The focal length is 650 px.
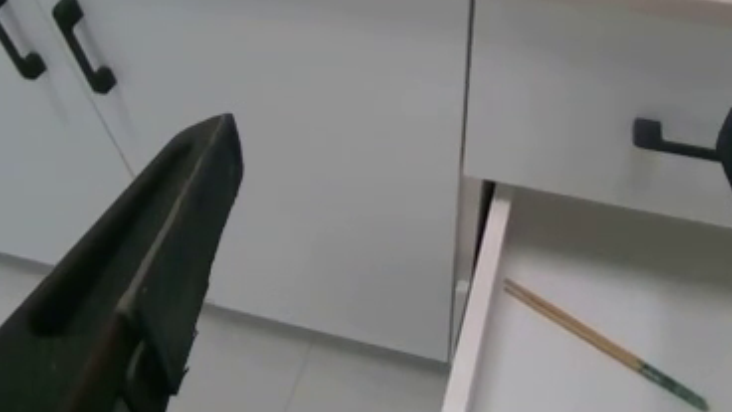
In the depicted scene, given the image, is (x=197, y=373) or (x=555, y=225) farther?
(x=197, y=373)

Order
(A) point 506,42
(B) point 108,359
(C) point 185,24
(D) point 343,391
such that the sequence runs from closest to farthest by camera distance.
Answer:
(B) point 108,359
(A) point 506,42
(C) point 185,24
(D) point 343,391

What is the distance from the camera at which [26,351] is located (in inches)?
3.13

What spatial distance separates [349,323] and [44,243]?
0.458 meters

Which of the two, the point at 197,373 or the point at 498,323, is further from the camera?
the point at 197,373

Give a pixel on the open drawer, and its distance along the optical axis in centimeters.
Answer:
[474, 325], 53.8 centimeters

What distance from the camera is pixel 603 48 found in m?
0.423

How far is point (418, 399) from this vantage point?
0.978 meters

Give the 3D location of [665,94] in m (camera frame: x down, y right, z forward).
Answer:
(-0.079, 0.211, 0.439)

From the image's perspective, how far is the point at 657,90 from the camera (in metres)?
0.438

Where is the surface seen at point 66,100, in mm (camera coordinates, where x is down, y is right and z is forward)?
(-107, -299, 677)

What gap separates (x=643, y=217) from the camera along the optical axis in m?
0.743

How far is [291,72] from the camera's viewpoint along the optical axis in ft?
1.775

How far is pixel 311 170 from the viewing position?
64.5cm

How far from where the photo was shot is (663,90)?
43.7cm

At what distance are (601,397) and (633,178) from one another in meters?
0.242

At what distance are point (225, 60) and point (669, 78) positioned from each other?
35.1 centimetres

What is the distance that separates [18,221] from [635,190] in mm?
820
